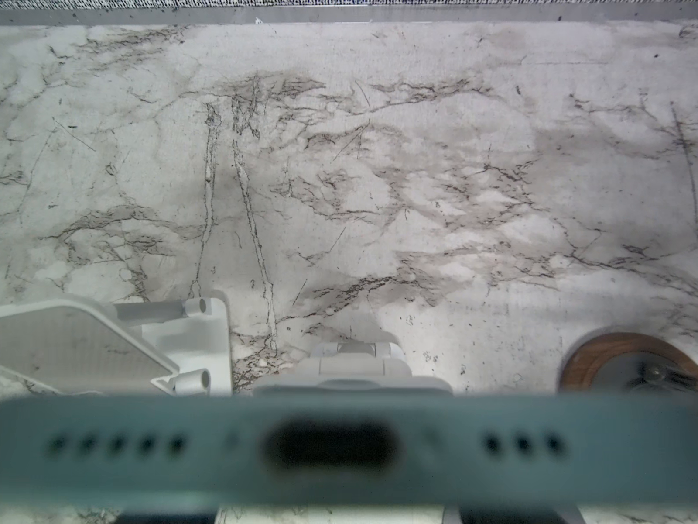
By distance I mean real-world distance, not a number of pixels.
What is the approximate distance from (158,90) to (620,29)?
39.9 cm

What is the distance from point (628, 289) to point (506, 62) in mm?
189

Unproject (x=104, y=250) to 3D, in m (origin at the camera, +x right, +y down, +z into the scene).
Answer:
(-0.202, -0.009, 0.229)

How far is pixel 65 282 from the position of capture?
0.22 meters

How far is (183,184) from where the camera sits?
240 millimetres

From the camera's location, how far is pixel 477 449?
0.06 m

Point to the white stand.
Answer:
(357, 363)

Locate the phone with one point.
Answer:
[335, 444]

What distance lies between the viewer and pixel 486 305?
0.21 m

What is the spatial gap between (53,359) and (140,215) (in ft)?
0.50

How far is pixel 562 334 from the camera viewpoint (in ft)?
0.68

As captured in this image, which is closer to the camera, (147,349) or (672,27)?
(147,349)

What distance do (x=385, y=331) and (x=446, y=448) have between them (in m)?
0.15

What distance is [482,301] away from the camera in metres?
0.21

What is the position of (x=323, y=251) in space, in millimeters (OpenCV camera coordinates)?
(-20, -7, 224)

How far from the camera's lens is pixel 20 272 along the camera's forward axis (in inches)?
8.95

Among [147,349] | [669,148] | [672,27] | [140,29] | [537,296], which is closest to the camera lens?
[147,349]

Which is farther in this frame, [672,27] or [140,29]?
[140,29]

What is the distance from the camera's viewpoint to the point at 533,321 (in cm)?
20.9
